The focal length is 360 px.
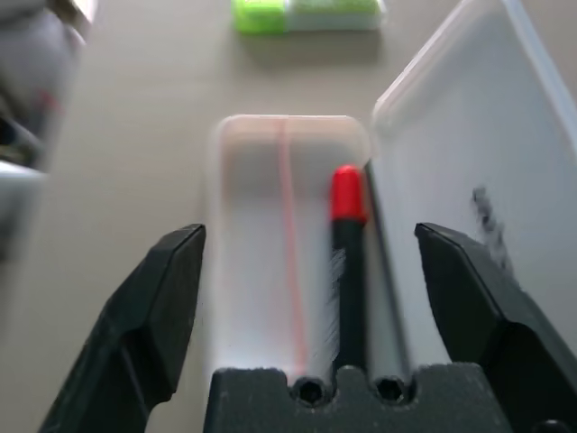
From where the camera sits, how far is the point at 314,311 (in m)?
0.169

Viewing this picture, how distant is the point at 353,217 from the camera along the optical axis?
0.598 ft

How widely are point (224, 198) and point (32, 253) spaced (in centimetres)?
9.8

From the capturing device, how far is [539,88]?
0.353 feet

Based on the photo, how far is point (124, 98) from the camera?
220mm

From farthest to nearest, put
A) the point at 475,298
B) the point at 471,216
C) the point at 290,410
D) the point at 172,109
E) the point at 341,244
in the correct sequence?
the point at 172,109 > the point at 341,244 > the point at 471,216 > the point at 475,298 > the point at 290,410

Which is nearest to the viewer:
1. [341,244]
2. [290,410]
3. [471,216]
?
[290,410]

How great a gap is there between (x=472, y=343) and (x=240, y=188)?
140 millimetres

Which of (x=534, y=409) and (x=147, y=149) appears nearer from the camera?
(x=534, y=409)

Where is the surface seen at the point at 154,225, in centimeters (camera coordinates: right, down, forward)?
(-6.8, 0.5, 18.7)

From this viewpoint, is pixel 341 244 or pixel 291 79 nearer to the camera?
pixel 341 244

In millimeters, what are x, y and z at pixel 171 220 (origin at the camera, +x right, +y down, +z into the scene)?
(-60, 2, 189)

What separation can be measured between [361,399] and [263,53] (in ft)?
0.783

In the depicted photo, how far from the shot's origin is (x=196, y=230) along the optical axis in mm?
115

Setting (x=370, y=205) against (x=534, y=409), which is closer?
(x=534, y=409)

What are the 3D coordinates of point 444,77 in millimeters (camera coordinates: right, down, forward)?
(71, -61, 156)

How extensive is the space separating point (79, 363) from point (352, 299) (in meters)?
0.121

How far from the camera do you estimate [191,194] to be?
197mm

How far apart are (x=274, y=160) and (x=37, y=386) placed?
0.510 feet

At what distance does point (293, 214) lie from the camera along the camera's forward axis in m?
0.191

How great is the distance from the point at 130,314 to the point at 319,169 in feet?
0.479

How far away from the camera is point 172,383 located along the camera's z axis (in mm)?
87

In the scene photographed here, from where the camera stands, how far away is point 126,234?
0.604 ft
